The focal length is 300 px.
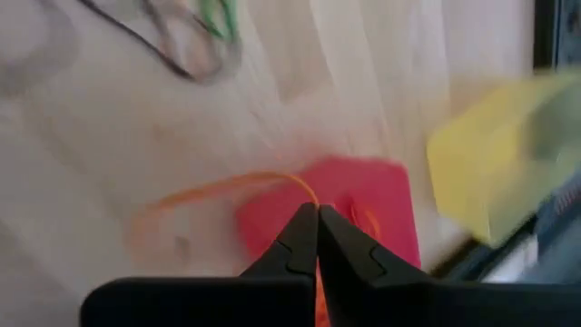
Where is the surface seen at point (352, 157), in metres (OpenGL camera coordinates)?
(0.058, 0.007, -0.279)

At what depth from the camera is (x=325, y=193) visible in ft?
0.702

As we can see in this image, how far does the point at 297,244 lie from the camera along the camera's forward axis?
0.073m

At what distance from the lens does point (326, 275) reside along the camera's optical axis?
89 mm

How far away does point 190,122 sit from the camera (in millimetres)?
203

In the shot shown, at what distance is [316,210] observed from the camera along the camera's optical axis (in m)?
0.101

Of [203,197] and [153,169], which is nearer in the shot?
[153,169]

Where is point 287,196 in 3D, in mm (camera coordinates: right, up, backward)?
(-3, -24, -226)

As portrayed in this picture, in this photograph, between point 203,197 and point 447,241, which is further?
point 447,241

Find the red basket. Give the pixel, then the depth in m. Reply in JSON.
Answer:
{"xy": [363, 213], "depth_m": 0.281}

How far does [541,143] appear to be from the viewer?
1.238 ft

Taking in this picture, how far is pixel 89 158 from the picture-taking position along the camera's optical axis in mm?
180

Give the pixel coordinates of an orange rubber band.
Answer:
(209,193)

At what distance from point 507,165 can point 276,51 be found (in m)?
0.357

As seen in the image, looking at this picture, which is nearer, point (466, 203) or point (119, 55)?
point (119, 55)

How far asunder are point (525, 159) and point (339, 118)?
30.1 centimetres

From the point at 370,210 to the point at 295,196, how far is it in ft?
0.287

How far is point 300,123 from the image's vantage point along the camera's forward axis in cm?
24.4
